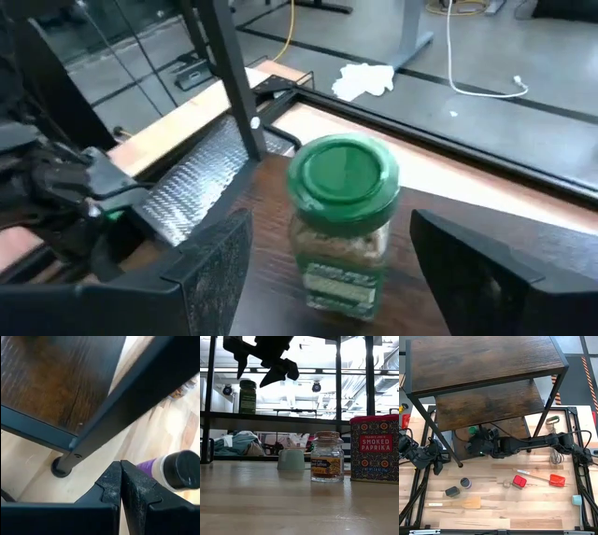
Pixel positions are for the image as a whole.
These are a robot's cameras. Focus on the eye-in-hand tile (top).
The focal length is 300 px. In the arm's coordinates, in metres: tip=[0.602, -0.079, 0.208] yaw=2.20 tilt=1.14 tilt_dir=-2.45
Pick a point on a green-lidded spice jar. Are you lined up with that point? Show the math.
Green-lidded spice jar: at (341, 224)
Going straight down, the gripper lands at: (333, 222)
Error right in the picture ~ 0.002 m
Error up in the picture ~ -0.003 m
Picture right, in the arm's axes = (cos(yaw), sin(yaw)) = (cos(2.20), sin(2.20)) = (-0.589, 0.808)
Picture up, in the arm's axes = (-sin(yaw), cos(yaw)) = (-0.808, -0.589)
Move = error right * picture right + error up * picture up = 0.002 * (-0.589, 0.808) + (-0.003) * (-0.808, -0.589) = (0.001, 0.003) m
New position = tip + move = (0.602, -0.079) + (0.001, 0.003) = (0.603, -0.076) m
Distance to move = sqrt(0.001**2 + 0.003**2) = 0.003 m
Lined up (within 0.02 m)? 0.003 < 0.02, so yes
